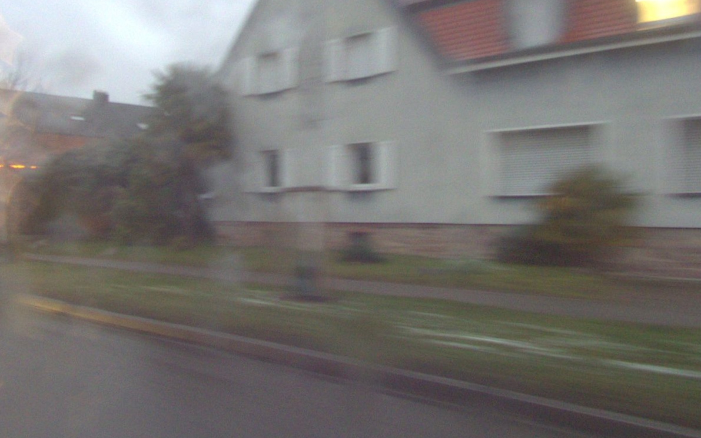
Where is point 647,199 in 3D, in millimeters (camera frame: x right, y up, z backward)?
(5630, 379, -12274)

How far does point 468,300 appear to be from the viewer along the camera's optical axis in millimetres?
10349

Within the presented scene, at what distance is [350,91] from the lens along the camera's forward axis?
51.1ft

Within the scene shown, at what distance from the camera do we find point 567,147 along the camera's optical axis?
43.6 feet

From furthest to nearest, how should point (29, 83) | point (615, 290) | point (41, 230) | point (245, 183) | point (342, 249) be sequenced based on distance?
1. point (29, 83)
2. point (41, 230)
3. point (245, 183)
4. point (342, 249)
5. point (615, 290)

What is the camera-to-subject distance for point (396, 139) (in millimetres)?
14996

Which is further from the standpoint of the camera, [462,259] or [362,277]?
[462,259]

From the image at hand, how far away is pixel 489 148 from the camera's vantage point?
1387cm

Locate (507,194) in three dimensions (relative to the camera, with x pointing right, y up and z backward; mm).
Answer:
(3473, 545, -13930)

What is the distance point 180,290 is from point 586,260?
8.05 m

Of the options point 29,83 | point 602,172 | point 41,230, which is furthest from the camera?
point 29,83

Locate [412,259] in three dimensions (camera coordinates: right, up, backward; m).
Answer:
(1.41, -0.93, -14.41)

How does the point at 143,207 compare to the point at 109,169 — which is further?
the point at 109,169

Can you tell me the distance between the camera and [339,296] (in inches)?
375

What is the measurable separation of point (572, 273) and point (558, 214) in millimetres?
1359

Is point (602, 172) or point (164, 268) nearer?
point (602, 172)

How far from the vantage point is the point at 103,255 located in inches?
679

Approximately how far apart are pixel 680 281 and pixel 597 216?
181cm

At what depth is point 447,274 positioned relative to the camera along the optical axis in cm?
1169

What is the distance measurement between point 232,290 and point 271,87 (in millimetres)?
8928

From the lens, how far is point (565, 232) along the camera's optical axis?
486 inches

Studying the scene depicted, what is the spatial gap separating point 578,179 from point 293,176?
7.31 m

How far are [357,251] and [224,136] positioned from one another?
5.27 meters
